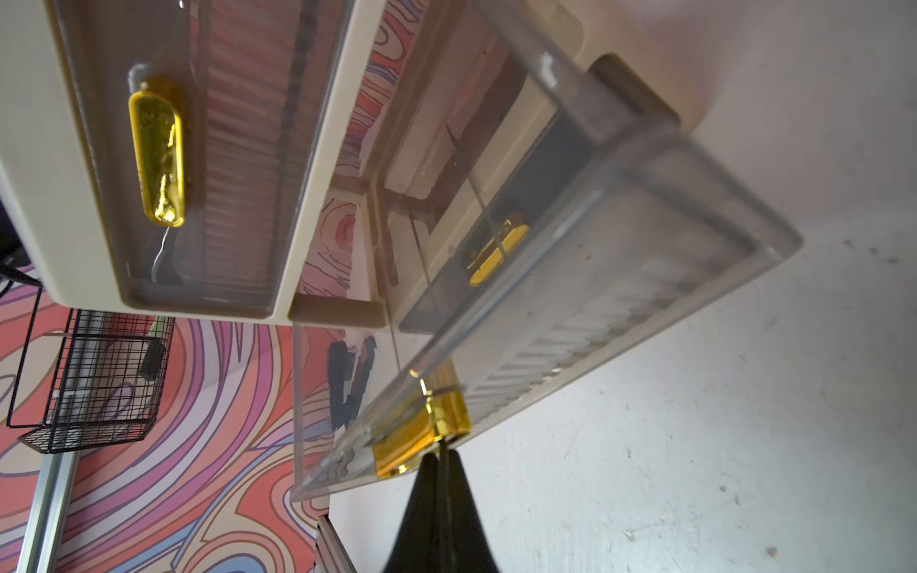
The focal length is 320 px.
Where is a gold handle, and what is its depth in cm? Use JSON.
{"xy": [157, 104], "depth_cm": 10.2}
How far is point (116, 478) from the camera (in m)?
0.480
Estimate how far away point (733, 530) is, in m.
0.133
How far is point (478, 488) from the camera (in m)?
0.261
